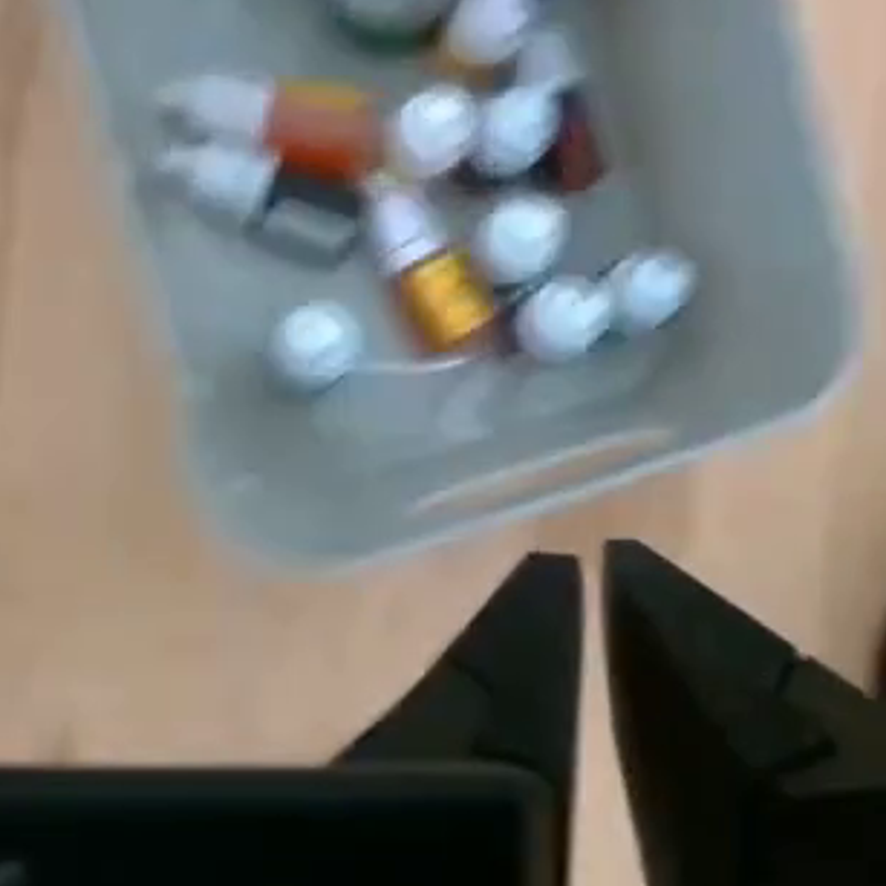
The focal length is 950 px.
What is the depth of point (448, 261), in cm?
23.9
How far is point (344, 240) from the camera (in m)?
0.234
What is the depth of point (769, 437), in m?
0.274
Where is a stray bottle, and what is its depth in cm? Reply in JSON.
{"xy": [310, 119], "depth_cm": 22.8}
